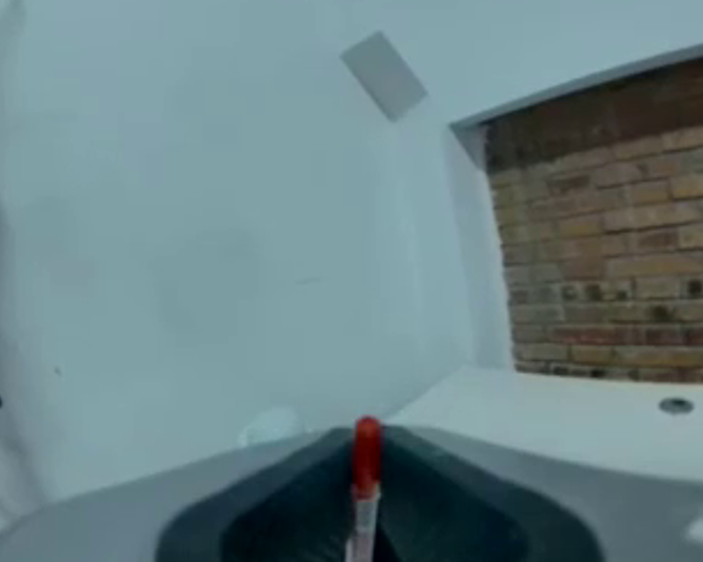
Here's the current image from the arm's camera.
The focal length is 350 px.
Can you tell if the red pen at <360, 487> is more than 5 centimetres away from the camera? True or false?

True

Can you tell if the spot at <227, 346> is more than 120 centimetres away from the camera? True or false?

False

Can you tell if the spot at <671, 242> is more than 140 centimetres away from the camera? True or false?

False

Can you tell if the spot at <224, 199> is more than 30 centimetres away from the camera? True or false?

True

